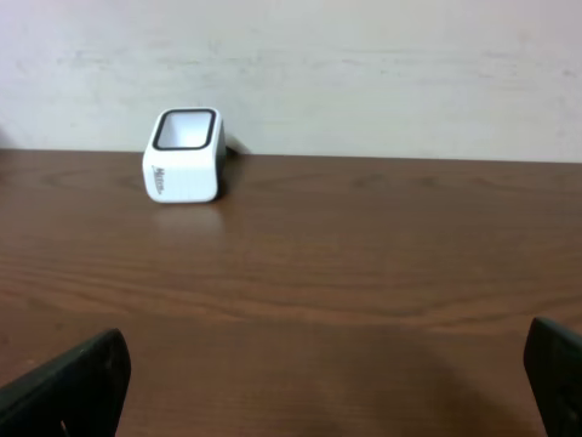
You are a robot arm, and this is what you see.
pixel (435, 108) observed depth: 54.0 cm.
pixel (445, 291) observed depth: 34.3 cm.
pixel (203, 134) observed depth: 50.2 cm.
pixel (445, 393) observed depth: 26.1 cm.
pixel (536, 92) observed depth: 50.7 cm.
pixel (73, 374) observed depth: 7.8 cm.
